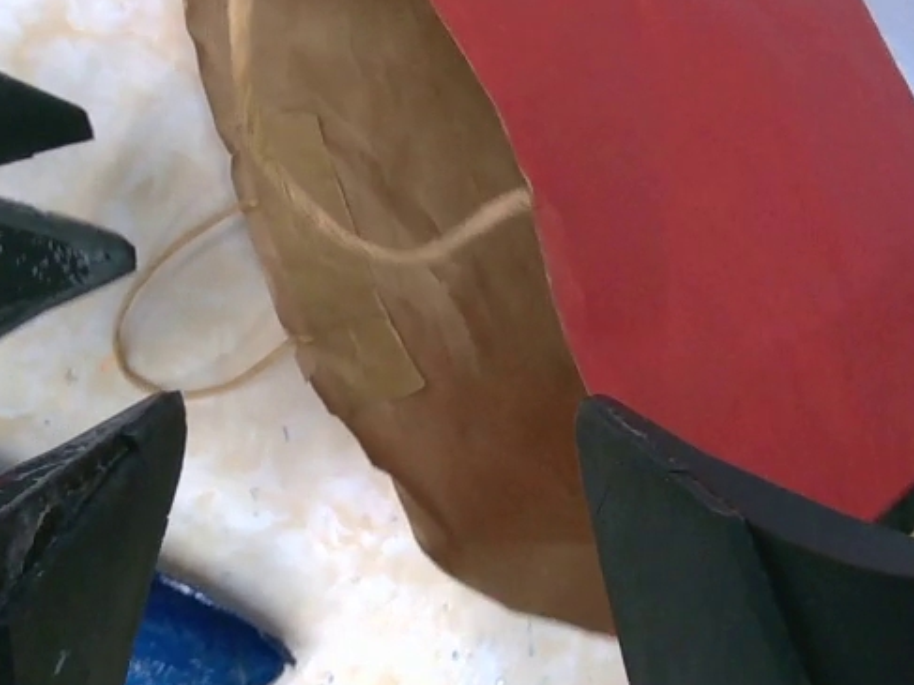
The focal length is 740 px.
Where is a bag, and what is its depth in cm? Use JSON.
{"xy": [657, 19], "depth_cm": 23.2}
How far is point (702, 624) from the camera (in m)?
0.09
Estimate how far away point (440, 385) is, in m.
0.34
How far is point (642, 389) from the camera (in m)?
0.19
